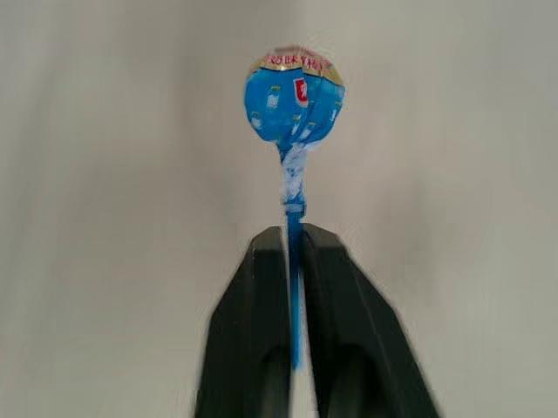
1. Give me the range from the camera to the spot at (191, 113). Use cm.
14.7 centimetres
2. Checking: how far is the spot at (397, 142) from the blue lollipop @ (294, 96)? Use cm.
6.6 centimetres
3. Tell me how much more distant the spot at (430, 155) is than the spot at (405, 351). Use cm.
7.7 centimetres
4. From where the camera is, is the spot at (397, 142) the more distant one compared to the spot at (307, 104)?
yes
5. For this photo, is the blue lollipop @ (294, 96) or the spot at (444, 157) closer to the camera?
the blue lollipop @ (294, 96)
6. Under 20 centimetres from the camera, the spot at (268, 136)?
yes
